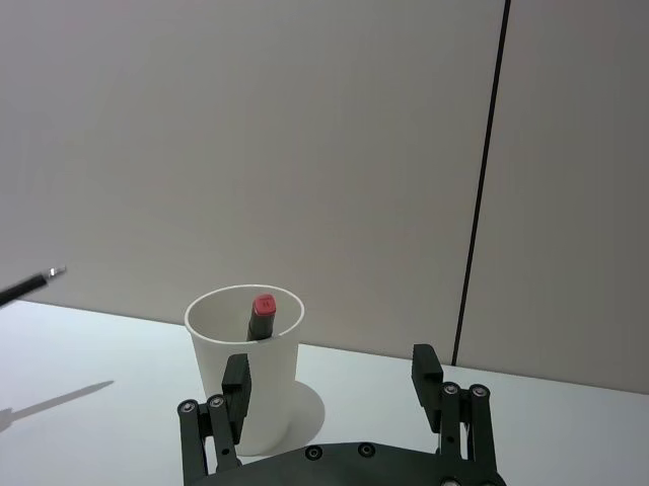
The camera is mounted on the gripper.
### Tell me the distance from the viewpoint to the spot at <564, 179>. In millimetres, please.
approximately 335 millimetres

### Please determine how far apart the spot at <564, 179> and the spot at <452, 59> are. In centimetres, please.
approximately 13.8 centimetres

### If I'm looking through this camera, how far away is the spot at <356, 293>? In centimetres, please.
approximately 42.0 centimetres

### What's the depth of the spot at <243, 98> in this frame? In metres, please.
approximately 0.379 metres

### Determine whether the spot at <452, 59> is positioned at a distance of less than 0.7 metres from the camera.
yes

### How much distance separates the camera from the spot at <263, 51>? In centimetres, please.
approximately 35.9 centimetres

